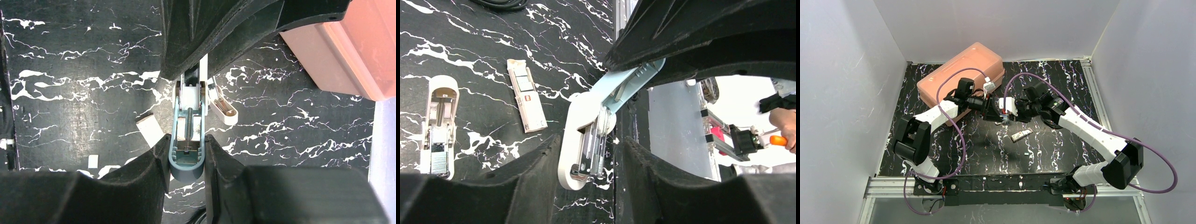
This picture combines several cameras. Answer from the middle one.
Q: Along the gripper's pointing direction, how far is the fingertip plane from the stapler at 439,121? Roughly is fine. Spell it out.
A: Thirty-nine millimetres.
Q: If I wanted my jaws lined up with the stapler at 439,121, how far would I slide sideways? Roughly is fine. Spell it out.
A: One hundred fifty-one millimetres left.
